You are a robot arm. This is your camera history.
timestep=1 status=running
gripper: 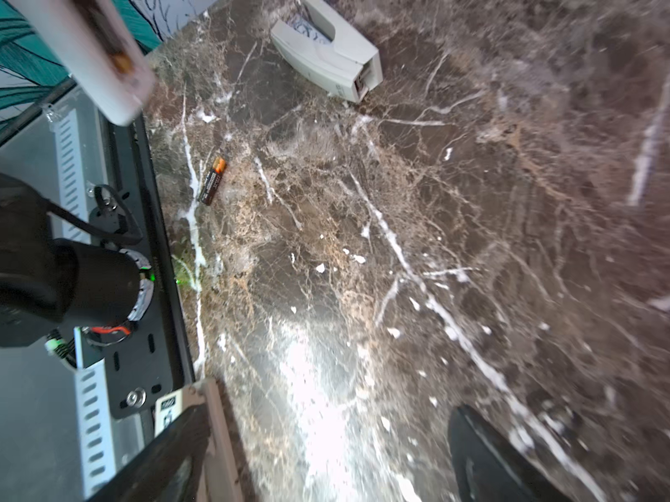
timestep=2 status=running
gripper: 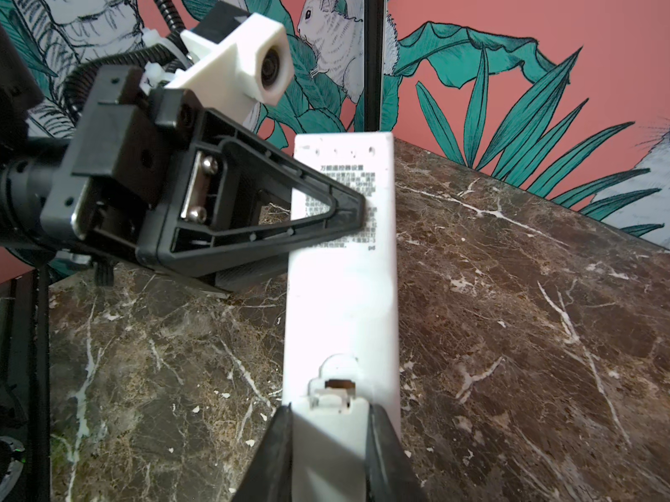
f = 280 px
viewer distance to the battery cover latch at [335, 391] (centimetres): 9.5
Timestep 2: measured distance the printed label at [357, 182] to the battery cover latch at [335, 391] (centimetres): 8.3
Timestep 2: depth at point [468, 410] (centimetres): 26.8
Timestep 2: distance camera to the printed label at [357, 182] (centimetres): 13.0
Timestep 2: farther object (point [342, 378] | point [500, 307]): point [500, 307]
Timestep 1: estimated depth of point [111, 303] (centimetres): 21.5
